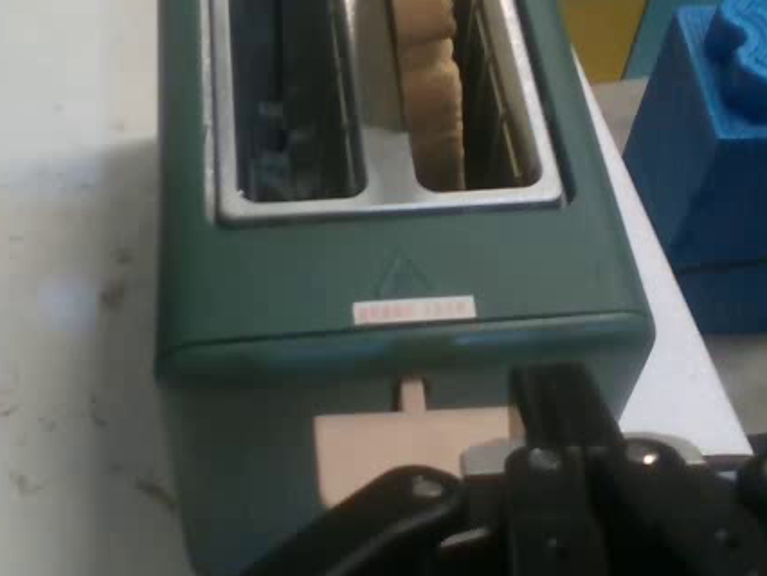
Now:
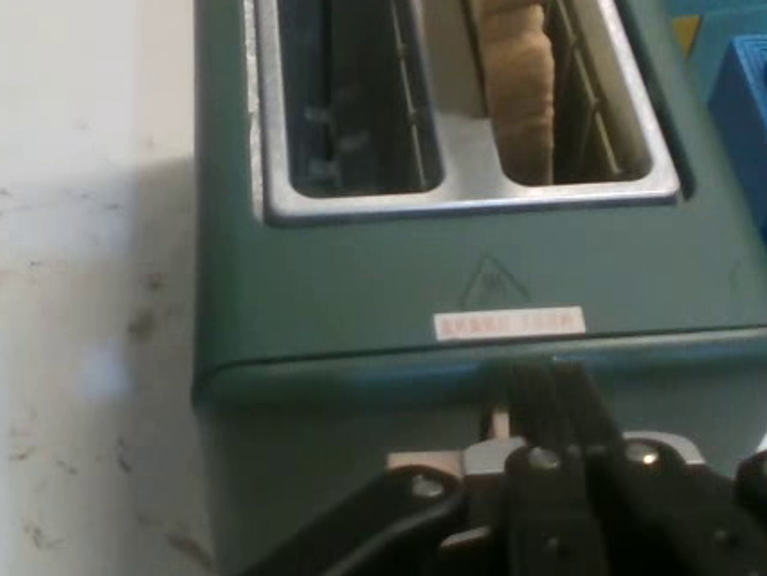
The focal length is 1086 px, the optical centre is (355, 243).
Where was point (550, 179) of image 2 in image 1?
[461, 182]
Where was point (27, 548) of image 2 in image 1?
[13, 492]
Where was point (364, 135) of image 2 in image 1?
[312, 128]
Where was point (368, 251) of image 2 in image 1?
[301, 248]
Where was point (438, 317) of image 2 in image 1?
[357, 305]
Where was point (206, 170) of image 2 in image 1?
[167, 176]
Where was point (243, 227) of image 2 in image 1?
[198, 227]
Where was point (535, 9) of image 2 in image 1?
[446, 42]
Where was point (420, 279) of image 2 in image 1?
[344, 273]
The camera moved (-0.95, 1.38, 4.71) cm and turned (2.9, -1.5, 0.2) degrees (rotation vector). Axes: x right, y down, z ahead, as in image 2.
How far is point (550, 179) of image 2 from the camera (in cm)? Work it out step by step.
Match in image 1: (461, 182)
Lens distortion: small
With the camera's turn undone = (461, 182) rotated by (-2.9, 1.5, -0.2) degrees = (489, 237)
Parallax in x = 489 - 550 = -61 px
Pixels from centre = 489 - 355 = 134 px
Depth = (focal length * move right - pixels from centre * move ahead) / parallax = (1086 * (-0.95) - 134 * 4.71) / (-61) = (-1031.7 - 631.14) / (-61) = -1662.84 / (-61) = 27.3 cm
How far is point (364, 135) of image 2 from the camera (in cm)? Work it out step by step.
Match in image 1: (312, 128)
Lens distortion: small
With the camera's turn undone = (312, 128) rotated by (-2.9, 1.5, -0.2) degrees = (340, 183)
Parallax in y = 183 - 135 = 48 px
Pixels from centre = 183 - 243 = -60 px
Depth = (focal length * move down - pixels from centre * move ahead) / parallax = (1086 * 1.38 - (-60) * 4.71) / 48 = (1498.68 - (-282.6)) / 48 = 1781.28 / 48 = 37.1 cm
